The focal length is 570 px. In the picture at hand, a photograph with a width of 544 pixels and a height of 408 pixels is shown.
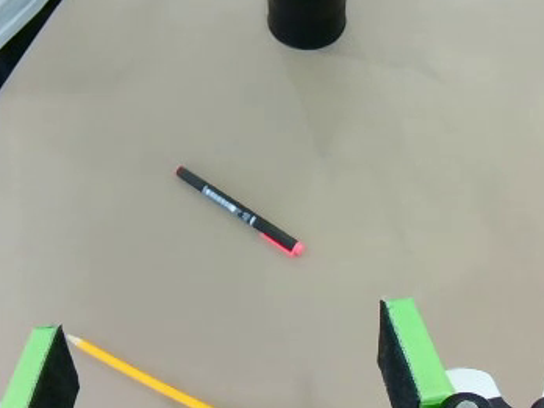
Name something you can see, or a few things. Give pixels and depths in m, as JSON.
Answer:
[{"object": "yellow-orange pencil", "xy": [164, 388], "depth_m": 0.440}]

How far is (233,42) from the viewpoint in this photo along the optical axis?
56.5cm

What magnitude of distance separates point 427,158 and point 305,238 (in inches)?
5.38

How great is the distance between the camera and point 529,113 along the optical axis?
20.59 inches

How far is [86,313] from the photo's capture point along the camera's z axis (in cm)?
47.0

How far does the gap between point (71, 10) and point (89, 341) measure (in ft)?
1.228

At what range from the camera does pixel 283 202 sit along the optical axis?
501mm

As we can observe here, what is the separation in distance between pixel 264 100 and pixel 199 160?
0.285 ft

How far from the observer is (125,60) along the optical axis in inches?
22.20

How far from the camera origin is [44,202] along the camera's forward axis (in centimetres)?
51.0

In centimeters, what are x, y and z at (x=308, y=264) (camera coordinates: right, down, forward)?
(3.2, 5.2, 48.0)

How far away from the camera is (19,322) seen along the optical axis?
1.533ft

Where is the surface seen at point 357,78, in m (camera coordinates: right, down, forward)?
(0.085, -0.122, 0.545)

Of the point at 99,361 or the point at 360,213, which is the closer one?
the point at 99,361

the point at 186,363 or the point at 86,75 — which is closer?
the point at 186,363

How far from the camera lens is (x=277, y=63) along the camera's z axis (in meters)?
0.555

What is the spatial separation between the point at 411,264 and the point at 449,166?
0.101 metres

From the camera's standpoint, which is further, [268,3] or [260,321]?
[268,3]
